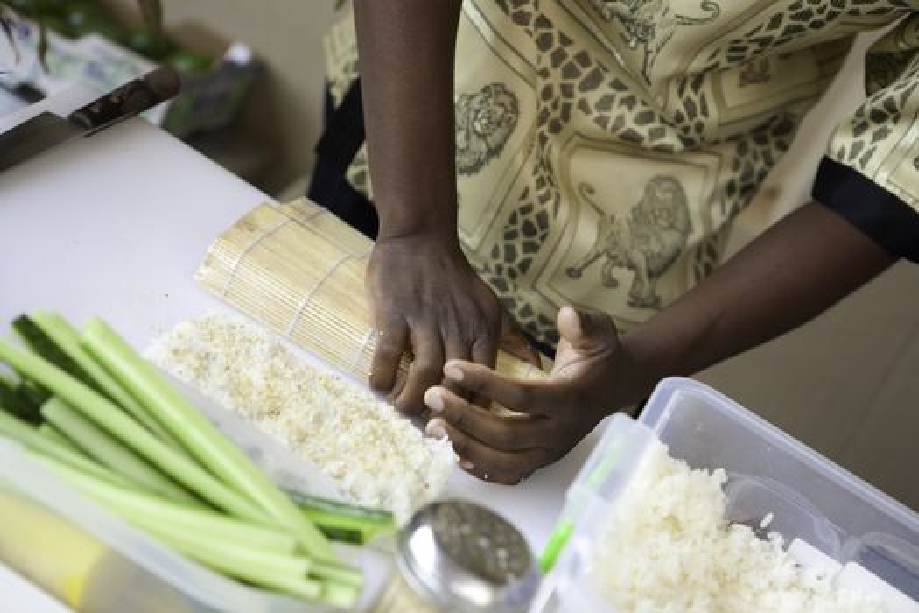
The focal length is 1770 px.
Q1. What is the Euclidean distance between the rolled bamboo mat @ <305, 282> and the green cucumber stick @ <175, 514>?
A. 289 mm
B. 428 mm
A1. A

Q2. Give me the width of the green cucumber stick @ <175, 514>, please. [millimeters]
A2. 13 mm

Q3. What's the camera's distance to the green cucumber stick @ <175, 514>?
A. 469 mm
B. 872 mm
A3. B

